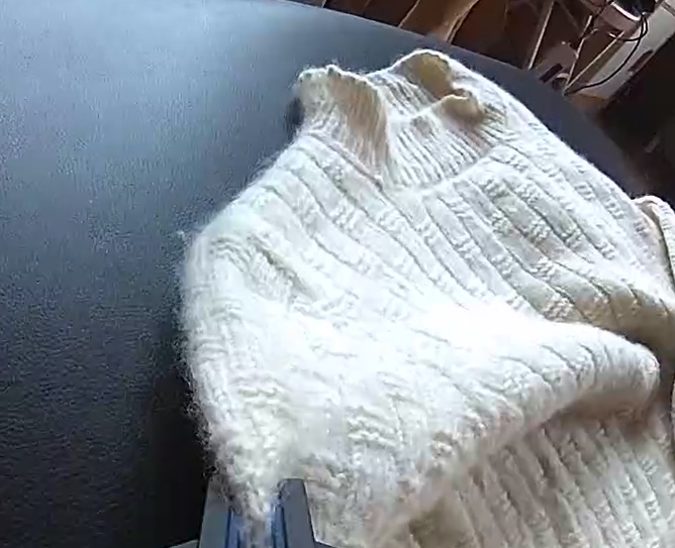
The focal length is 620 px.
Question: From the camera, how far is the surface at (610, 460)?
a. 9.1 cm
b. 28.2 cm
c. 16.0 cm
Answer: b.

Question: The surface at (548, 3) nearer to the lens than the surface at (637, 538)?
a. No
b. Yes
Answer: a.

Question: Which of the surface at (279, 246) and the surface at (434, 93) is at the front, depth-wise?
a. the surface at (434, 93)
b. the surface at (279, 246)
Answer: b.

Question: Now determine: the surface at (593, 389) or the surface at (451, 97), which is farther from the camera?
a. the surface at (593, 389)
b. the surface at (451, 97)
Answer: b.

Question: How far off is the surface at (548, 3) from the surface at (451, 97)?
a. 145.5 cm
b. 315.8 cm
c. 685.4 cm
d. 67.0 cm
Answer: a.

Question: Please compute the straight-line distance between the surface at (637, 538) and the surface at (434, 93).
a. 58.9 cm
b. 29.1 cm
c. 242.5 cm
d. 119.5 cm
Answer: b.

